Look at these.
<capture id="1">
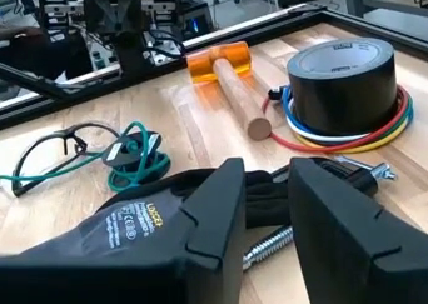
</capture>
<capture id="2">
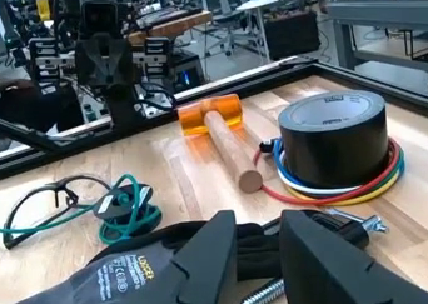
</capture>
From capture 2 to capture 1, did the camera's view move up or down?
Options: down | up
down

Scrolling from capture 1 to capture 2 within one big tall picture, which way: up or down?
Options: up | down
up

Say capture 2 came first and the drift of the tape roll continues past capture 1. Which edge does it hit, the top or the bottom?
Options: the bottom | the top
the top

